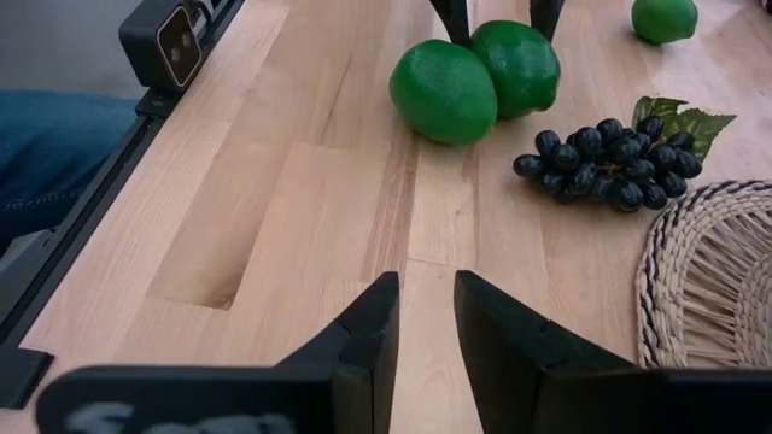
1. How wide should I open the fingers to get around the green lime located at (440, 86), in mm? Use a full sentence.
From the image, the width of the green lime located at (440, 86) is estimated at 76 mm.
